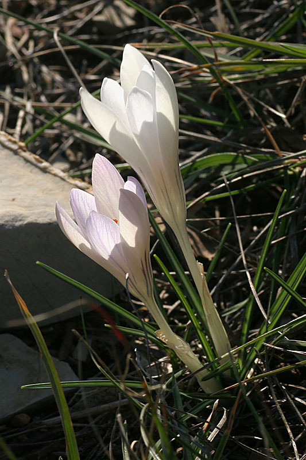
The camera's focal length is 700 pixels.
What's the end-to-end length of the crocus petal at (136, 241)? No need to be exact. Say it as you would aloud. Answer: three centimetres
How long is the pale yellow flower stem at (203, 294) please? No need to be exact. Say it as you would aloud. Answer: four centimetres
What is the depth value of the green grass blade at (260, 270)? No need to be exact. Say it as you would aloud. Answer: twenty-seven centimetres
